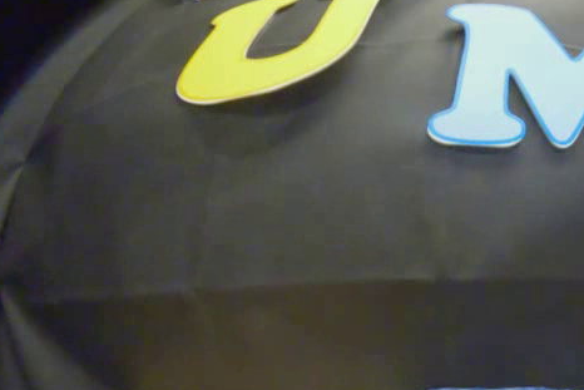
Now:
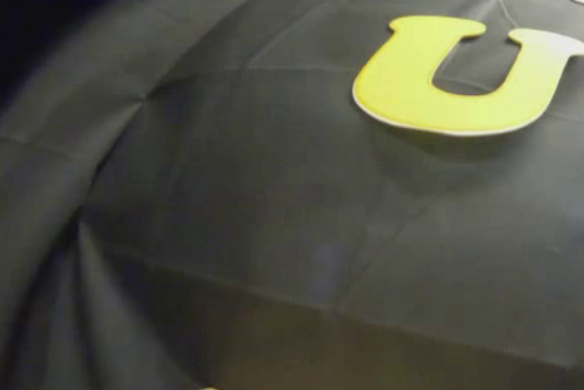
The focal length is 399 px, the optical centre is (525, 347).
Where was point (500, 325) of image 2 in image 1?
[348, 256]
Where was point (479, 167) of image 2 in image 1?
[300, 113]
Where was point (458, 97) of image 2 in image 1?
[269, 59]
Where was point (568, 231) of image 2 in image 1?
[399, 144]
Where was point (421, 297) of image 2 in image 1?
[267, 250]
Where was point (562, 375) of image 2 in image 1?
[428, 293]
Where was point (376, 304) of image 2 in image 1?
[230, 270]
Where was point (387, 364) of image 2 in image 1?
[256, 325]
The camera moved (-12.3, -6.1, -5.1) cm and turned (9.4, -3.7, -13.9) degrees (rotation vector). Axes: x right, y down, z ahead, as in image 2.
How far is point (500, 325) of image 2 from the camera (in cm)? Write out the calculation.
Same point in image 1: (348, 256)
Lens distortion: too large to triangulate
Depth ≈ 51.3 cm
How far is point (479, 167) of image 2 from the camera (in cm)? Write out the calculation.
Same point in image 1: (300, 113)
Lens distortion: too large to triangulate
Depth ≈ 50.0 cm
